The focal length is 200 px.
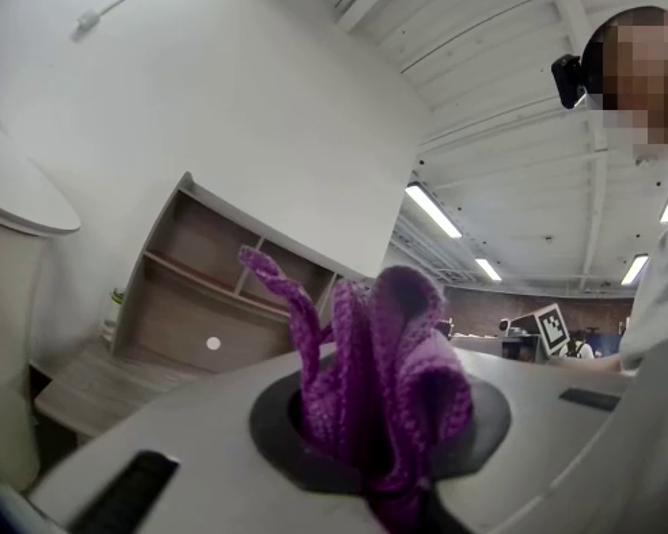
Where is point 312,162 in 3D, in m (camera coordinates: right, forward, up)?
(-0.108, 0.894, 0.492)

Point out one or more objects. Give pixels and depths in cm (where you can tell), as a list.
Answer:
- cloth [375,377]
- shelf [209,287]: 62.2 cm

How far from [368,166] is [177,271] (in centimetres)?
103.5

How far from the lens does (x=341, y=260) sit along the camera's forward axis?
102.5cm

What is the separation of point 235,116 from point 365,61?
1.047m

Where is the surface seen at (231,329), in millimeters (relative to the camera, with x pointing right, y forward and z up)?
(-392, 751, -243)

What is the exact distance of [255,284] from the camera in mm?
798

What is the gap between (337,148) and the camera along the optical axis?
0.954 m

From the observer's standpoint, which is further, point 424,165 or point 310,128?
point 424,165

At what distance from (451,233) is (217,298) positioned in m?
2.870

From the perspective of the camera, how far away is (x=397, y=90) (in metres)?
1.163

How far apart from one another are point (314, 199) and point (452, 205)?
2.404 meters

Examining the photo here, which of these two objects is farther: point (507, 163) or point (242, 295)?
point (507, 163)

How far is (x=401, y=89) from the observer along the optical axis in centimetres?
118.7

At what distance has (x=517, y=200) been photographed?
177.9 centimetres

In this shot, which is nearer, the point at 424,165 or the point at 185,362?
the point at 185,362

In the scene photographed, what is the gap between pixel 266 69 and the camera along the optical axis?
2.300 feet

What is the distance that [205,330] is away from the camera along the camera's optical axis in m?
0.700
